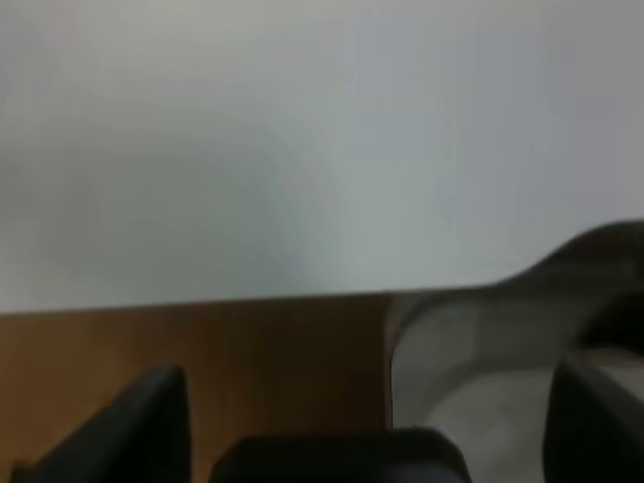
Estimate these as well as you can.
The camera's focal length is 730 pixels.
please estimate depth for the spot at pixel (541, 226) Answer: Maybe 30.9 centimetres.
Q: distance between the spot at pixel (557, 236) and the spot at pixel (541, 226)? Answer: That's roughly 0.8 centimetres.
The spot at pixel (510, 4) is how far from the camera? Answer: 29.3 centimetres, roughly.
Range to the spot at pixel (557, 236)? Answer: Maybe 31.0 centimetres.
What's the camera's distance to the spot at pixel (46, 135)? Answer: 31.1 centimetres, roughly.
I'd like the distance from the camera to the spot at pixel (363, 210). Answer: Its depth is about 31.1 centimetres.
